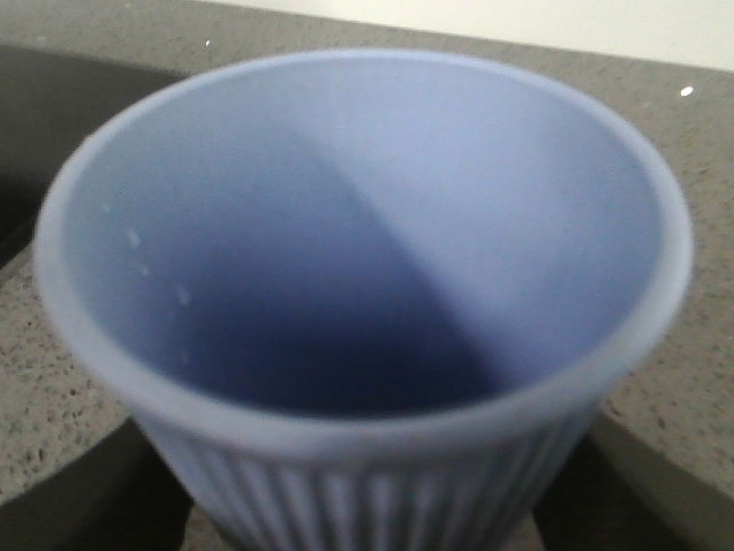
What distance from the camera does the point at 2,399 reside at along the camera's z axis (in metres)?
0.183

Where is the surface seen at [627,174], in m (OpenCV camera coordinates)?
(0.039, -0.015, 0.084)

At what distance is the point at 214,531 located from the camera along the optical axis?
0.154 m

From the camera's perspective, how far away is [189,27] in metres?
0.375

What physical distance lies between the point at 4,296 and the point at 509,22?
304 mm

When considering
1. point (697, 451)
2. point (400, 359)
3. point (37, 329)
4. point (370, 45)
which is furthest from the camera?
point (370, 45)

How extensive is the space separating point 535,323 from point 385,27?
0.313 m

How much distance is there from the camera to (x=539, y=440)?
0.061m

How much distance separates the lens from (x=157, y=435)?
0.064 metres

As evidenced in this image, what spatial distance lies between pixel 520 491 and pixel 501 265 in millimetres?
53

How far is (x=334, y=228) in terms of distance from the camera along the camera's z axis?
0.124 metres

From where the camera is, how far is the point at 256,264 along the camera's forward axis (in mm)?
119

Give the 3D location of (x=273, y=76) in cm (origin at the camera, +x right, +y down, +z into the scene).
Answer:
(-1.7, -3.7, 10.5)

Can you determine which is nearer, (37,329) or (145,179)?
(145,179)

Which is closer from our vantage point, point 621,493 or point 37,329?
point 621,493

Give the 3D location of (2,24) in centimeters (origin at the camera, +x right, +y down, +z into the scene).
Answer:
(-24.6, -16.9, 38.0)

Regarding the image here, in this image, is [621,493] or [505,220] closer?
[621,493]

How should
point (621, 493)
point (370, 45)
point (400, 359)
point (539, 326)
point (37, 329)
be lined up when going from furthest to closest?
point (370, 45) → point (37, 329) → point (400, 359) → point (539, 326) → point (621, 493)

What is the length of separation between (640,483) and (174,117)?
91 mm

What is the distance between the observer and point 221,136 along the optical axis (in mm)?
103

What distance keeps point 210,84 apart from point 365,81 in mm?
30

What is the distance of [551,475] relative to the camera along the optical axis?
0.080 m

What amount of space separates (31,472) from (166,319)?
0.341 ft
